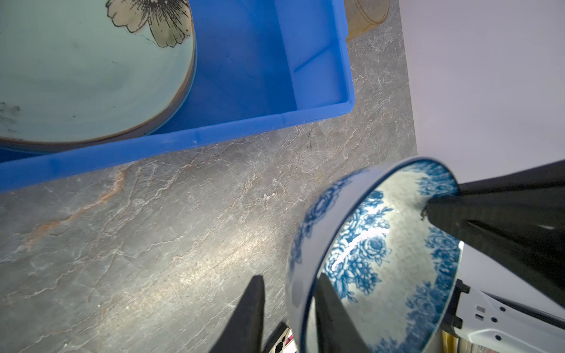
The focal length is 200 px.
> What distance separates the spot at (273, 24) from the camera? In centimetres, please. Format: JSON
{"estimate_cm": 28.0}
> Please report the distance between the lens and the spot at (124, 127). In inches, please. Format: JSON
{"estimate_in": 6.3}
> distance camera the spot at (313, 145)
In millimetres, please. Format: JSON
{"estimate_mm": 330}
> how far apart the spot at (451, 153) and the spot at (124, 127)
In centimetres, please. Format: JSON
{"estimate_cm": 62.6}
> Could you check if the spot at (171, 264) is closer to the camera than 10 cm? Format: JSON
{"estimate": false}
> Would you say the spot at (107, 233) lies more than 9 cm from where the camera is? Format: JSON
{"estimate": true}
